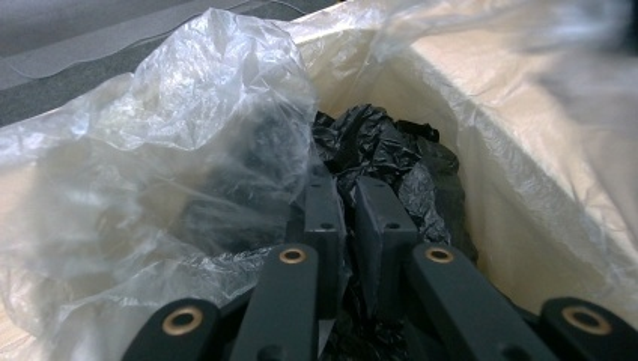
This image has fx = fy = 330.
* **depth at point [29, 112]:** 1160 mm.
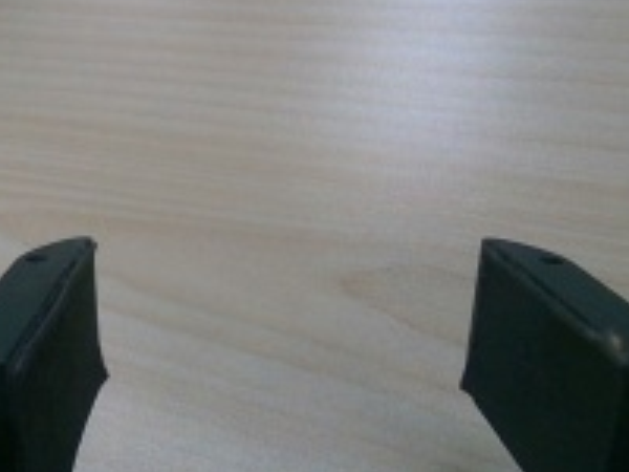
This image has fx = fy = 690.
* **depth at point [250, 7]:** 226 mm.
